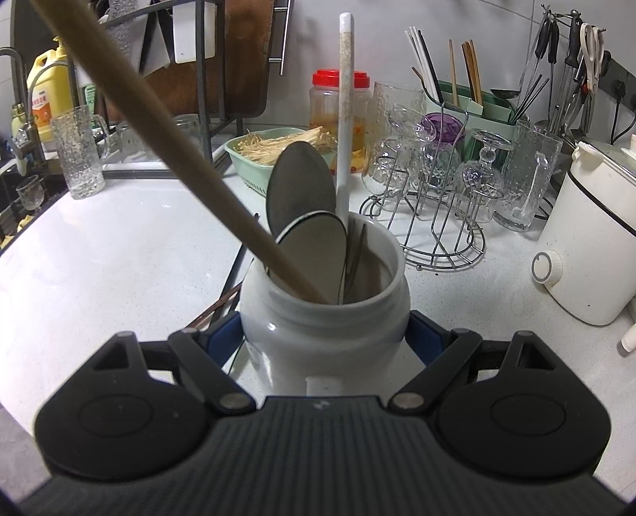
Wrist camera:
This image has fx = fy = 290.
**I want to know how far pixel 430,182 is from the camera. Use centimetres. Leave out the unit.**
35.9

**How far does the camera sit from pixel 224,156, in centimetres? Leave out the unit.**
48.1

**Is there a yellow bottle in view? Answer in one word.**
Yes

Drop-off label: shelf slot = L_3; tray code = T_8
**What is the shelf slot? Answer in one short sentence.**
The shelf slot is L_3.

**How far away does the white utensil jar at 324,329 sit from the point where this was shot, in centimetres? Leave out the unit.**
9.7

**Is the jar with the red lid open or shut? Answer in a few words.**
It is shut.

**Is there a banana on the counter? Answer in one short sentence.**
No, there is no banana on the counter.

